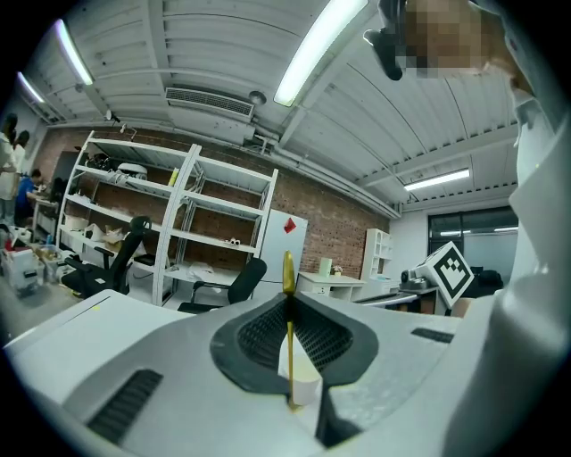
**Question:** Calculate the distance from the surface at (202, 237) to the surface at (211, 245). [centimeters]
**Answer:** Somewhere around 63.8 centimeters.

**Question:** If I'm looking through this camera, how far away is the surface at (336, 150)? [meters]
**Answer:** It's 2.153 meters away.

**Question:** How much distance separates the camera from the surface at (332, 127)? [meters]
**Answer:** The surface at (332, 127) sits about 1.690 meters away.

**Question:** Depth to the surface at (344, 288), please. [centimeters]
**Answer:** About 220.5 centimeters.

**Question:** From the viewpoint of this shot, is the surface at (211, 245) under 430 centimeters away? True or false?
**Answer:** True.

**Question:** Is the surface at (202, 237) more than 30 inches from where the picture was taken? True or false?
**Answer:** True.

